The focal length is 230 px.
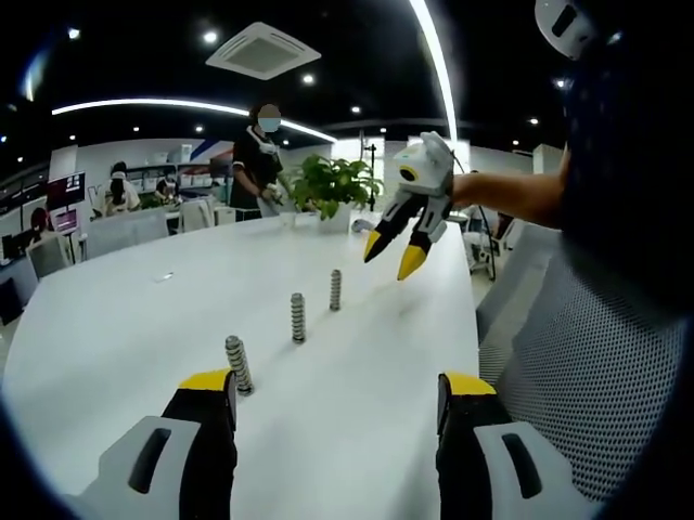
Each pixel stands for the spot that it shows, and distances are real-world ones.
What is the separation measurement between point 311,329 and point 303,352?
0.046m

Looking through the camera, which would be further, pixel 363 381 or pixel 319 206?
pixel 319 206

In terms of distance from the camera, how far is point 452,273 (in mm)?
502

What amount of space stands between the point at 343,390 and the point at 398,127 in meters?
5.560

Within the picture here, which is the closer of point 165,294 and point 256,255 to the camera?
point 165,294

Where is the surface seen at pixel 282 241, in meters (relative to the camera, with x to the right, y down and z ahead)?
(-0.204, -0.097, 0.749)

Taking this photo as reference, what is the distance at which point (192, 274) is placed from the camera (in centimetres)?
42.2

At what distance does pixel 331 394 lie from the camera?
17.8 cm

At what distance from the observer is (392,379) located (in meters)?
0.198

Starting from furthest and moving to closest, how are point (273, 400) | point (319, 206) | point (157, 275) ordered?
point (319, 206), point (157, 275), point (273, 400)

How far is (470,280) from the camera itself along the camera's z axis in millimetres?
461

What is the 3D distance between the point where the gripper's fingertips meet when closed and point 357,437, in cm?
6.9

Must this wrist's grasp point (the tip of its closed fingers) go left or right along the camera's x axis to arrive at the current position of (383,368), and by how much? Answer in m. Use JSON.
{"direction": "right", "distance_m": 0.036}

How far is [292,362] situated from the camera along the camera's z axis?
0.216 metres

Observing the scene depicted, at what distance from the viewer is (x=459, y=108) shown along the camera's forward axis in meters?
3.028

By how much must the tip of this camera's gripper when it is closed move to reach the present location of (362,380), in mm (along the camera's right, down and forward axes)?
(14, 45, 81)

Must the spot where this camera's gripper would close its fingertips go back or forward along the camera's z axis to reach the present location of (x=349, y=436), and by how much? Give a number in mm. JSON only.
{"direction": "forward", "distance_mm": 23}

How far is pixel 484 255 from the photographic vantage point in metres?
2.848

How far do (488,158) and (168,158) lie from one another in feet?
22.946

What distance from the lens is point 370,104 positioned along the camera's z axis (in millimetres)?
3559

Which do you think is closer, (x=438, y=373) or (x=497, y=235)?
(x=438, y=373)

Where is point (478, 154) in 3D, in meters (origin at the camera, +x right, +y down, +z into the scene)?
(2.994, -2.564, 3.982)

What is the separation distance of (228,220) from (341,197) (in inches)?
97.95

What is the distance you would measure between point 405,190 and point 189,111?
5418 mm

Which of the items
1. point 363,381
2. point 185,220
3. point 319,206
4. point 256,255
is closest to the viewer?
point 363,381

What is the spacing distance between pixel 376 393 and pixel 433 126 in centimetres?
533.9

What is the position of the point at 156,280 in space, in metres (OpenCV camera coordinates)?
(-0.403, 0.021, 0.377)
